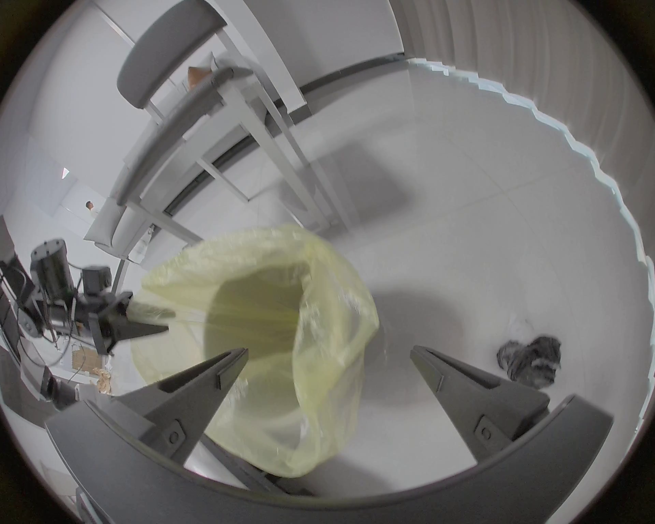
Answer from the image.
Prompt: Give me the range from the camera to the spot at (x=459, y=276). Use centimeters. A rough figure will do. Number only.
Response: 33

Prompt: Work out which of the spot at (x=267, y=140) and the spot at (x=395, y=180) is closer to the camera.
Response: spot at (x=267, y=140)

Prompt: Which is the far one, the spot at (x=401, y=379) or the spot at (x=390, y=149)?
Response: spot at (x=390, y=149)

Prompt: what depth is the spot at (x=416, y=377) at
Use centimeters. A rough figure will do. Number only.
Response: 29

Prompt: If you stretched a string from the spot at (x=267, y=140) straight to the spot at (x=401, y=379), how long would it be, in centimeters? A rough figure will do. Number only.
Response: 52

